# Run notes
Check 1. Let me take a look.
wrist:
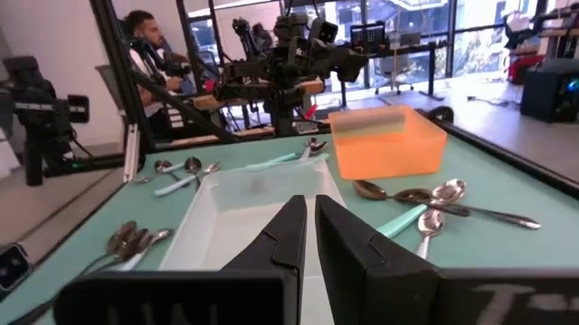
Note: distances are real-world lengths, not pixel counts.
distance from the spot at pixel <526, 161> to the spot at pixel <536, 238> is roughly 21.6 centimeters
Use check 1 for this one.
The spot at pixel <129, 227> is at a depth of 45.7 centimeters.
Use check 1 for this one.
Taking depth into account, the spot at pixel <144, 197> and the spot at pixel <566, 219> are 67.5 centimeters apart.
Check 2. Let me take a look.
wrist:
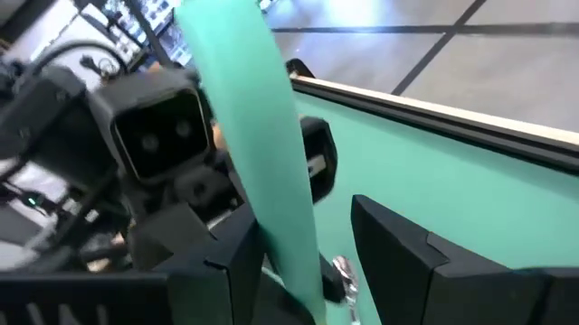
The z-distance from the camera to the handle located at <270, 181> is 7.3 centimeters.
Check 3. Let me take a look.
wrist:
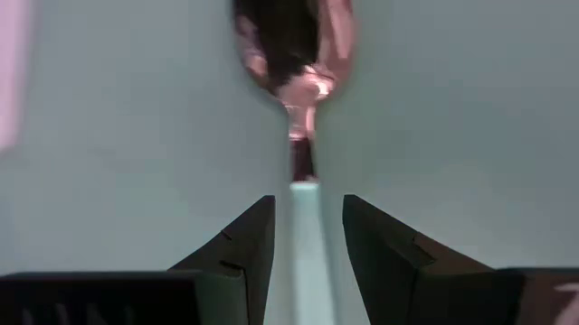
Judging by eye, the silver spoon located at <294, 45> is 9.8 centimeters from the camera.
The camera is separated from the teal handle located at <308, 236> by 12.5 centimeters.
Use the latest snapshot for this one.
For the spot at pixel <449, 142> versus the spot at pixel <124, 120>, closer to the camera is the spot at pixel <449, 142>.
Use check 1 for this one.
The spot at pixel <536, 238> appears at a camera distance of 33.9 centimeters.
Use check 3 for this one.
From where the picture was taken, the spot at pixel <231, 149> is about 12.0 centimeters away.
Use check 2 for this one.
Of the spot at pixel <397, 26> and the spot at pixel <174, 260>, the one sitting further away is the spot at pixel <397, 26>.
